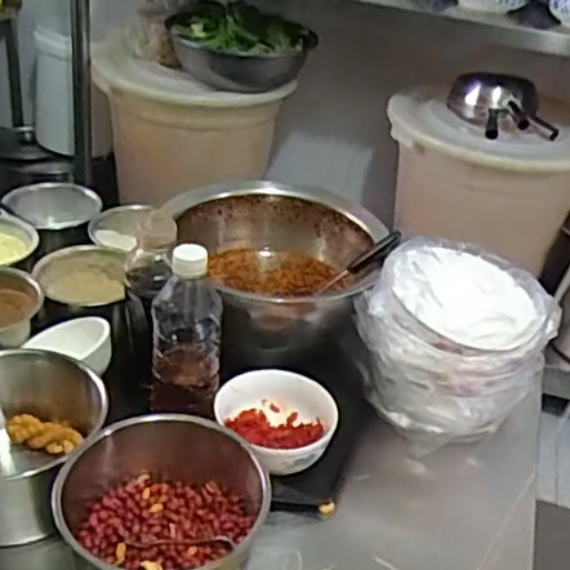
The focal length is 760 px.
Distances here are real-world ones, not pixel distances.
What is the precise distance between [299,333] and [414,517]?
0.809 ft

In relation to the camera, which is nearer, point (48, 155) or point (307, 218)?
point (307, 218)

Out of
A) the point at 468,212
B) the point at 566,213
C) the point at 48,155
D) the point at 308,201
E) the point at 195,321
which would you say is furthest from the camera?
the point at 48,155

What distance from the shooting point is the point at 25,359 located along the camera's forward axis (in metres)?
0.781

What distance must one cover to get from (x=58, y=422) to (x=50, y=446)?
0.043m

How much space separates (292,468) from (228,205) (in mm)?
392

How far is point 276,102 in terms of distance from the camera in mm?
1797

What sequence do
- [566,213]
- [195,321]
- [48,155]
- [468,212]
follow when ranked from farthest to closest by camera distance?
[48,155] → [566,213] → [468,212] → [195,321]

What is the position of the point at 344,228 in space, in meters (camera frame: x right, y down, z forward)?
(0.078, -0.073, 0.991)

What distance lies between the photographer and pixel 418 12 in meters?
1.652

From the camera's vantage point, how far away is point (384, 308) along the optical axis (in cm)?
79.3

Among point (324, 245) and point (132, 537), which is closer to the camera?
point (132, 537)

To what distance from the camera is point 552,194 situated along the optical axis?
5.558 feet

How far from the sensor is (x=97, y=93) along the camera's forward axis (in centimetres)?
182.9

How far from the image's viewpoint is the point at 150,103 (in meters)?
1.691

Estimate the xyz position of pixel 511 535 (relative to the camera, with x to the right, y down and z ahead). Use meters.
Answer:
(0.285, 0.315, 0.955)

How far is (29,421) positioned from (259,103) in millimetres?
1171

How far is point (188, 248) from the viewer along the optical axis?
27.44 inches

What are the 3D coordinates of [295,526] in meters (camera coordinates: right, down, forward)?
(0.011, 0.233, 0.734)

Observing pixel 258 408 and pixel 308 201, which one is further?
pixel 308 201

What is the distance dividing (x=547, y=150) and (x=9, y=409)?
50.90 inches

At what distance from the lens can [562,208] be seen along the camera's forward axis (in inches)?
68.90

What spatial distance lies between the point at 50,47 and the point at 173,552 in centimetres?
173.5
